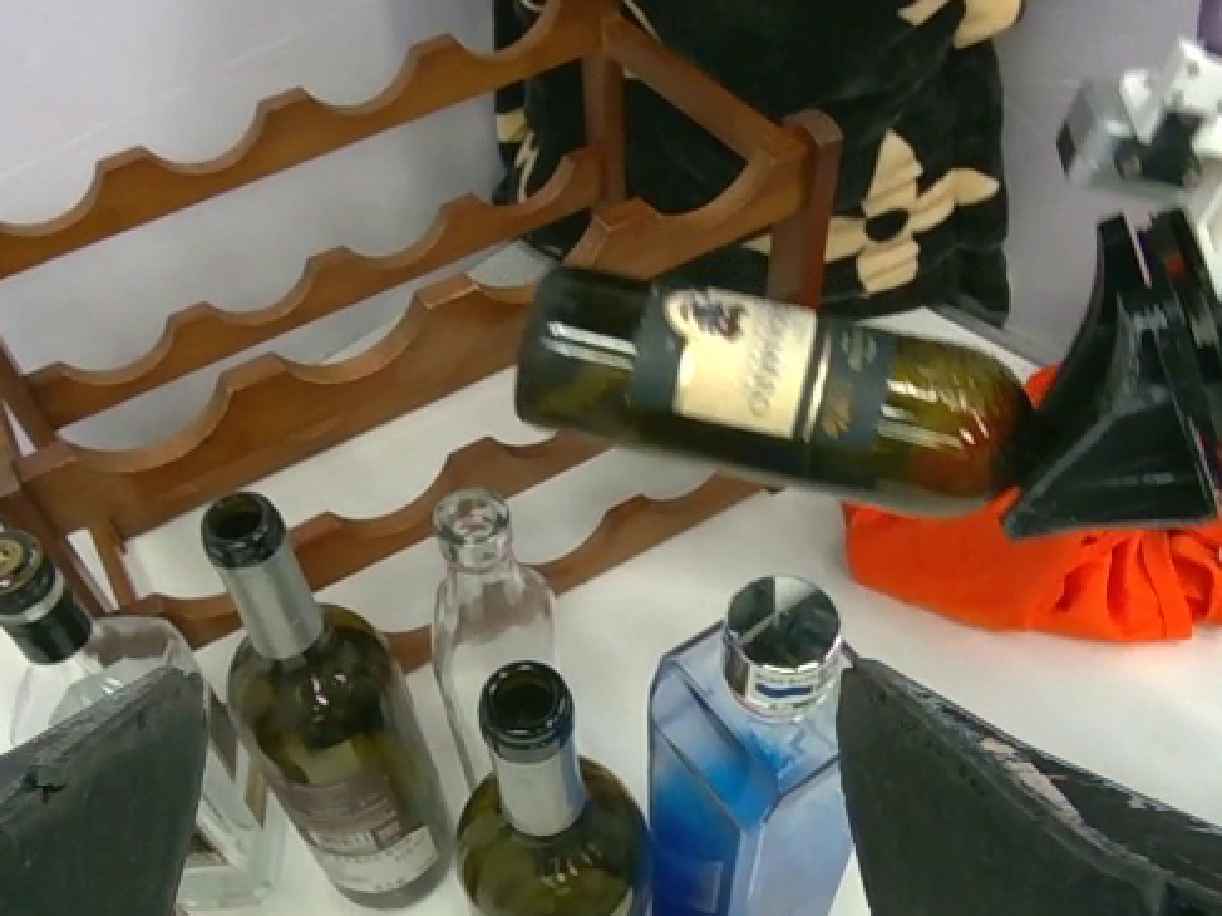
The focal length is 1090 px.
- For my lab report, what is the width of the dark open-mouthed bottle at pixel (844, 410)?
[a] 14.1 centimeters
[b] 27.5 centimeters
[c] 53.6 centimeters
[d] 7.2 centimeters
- d
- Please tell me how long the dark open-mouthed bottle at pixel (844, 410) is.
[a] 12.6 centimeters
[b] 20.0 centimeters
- b
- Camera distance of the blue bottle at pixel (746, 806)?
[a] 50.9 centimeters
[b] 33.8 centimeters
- b
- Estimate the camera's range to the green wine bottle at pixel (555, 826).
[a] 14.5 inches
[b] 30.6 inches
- a
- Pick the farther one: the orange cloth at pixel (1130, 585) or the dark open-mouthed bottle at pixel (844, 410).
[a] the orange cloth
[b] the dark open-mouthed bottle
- a
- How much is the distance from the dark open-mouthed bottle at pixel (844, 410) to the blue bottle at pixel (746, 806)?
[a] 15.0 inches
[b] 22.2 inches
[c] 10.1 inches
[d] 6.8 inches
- d
